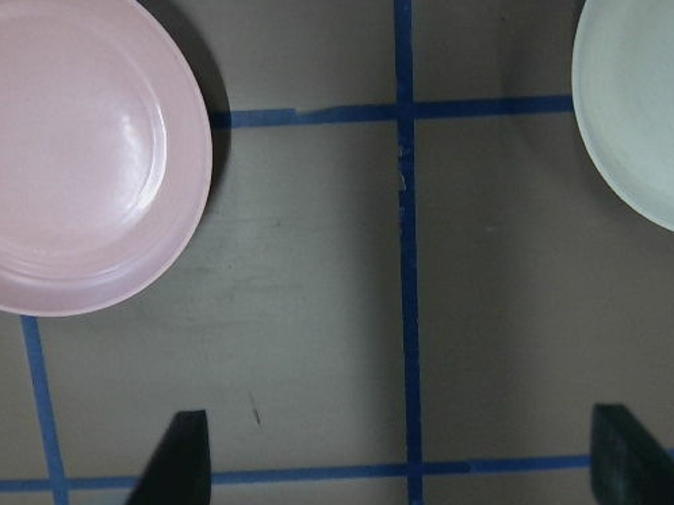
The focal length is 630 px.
the pink plate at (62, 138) distance (gripper tips): 25.0 centimeters
